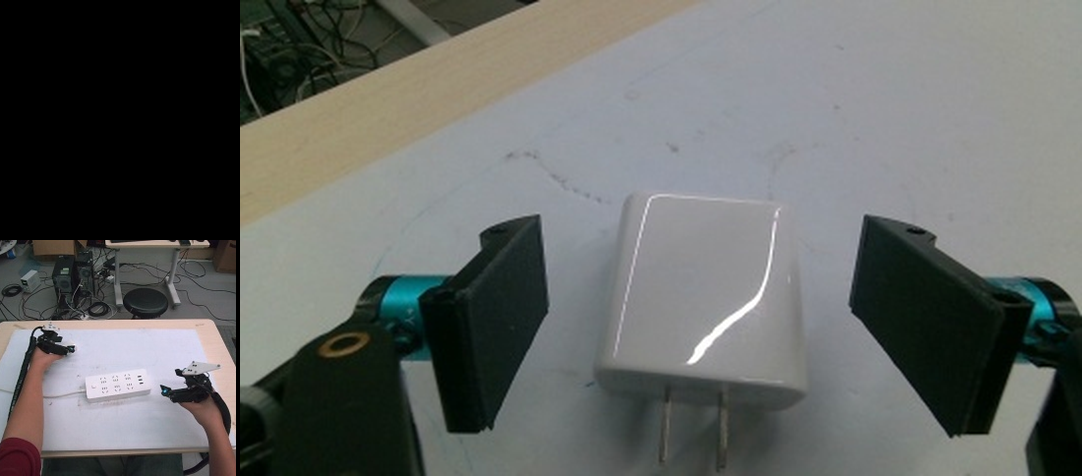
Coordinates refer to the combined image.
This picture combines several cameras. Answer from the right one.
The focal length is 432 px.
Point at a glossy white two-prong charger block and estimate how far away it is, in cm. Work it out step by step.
Location: (701, 298)
Opposite edges: (608, 323), (804, 340)
Apparent span = sqrt((804 - 608)**2 + (340 - 323)**2) = 197 px
Real span ~ 4.6 cm
Distance = focal length * real span / apparent span = 432 * 4.6 / 197 = 10.1 cm
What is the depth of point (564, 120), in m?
0.164
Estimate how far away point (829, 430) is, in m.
0.104
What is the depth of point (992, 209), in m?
0.145
